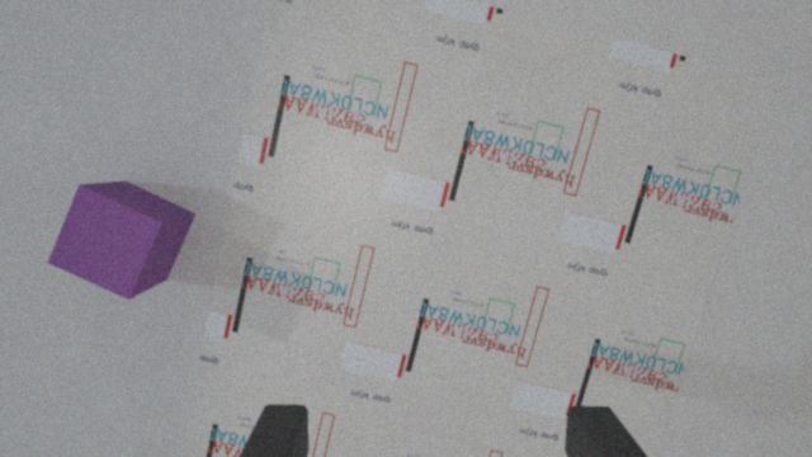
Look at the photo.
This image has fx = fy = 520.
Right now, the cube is 13.2 centimetres from the gripper tips.
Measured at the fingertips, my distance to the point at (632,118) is 15.2 centimetres.
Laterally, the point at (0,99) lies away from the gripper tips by 17.4 centimetres to the left.
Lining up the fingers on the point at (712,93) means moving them 11.9 centimetres to the right and 9.4 centimetres up.
